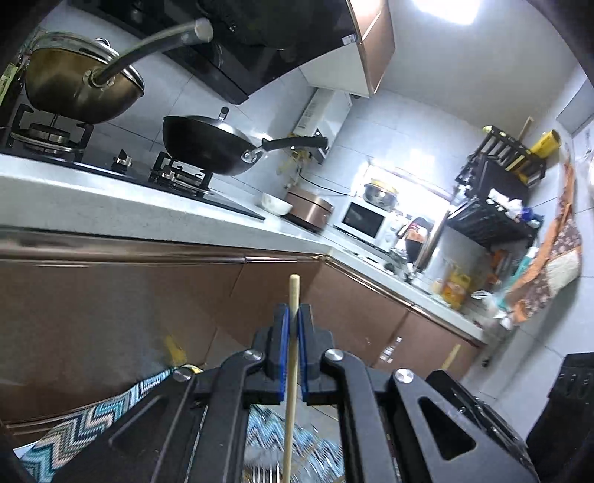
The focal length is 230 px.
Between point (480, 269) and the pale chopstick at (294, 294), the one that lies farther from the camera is point (480, 269).
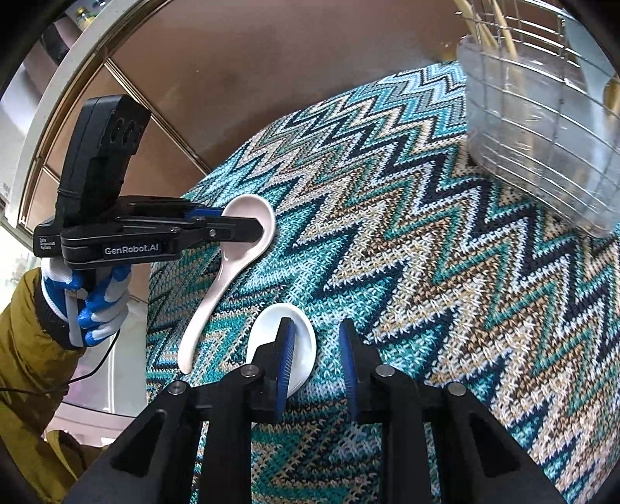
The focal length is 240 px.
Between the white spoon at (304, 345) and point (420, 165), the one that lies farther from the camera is point (420, 165).
